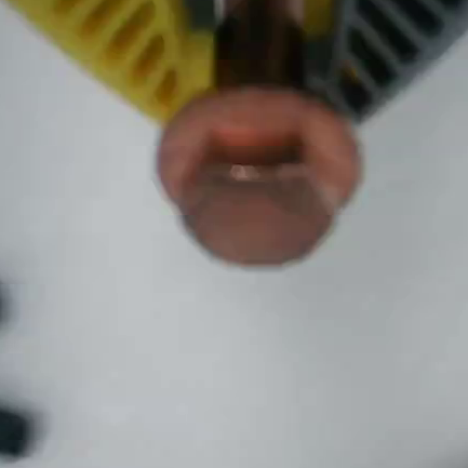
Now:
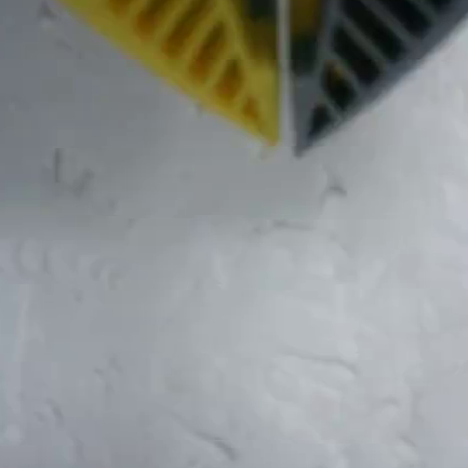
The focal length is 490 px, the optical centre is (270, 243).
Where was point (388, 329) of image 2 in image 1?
[154, 420]
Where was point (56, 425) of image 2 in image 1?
out of view
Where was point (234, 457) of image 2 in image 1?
out of view
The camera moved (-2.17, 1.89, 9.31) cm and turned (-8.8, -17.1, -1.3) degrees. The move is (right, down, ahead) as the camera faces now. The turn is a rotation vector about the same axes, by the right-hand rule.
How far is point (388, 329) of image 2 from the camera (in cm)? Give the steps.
Same point in image 1: (154, 420)
Lens distortion: small
Corrected for the turn = (154, 420) rotated by (8.8, 17.1, 1.3) degrees = (301, 334)
Parallax in x = 301 - 388 = -87 px
Pixels from centre = 301 - 270 = 31 px
Depth = (focal length · move right - pixels from centre · move ahead) / parallax = (490 · (-2.17) - 31 · 9.31) / (-87) = (-1063.3 - 288.61) / (-87) = -1351.91 / (-87) = 15.5 cm
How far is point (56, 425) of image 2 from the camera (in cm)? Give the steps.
Same point in image 1: out of view, so can't triangulate
Depth ≈ 14.8 cm
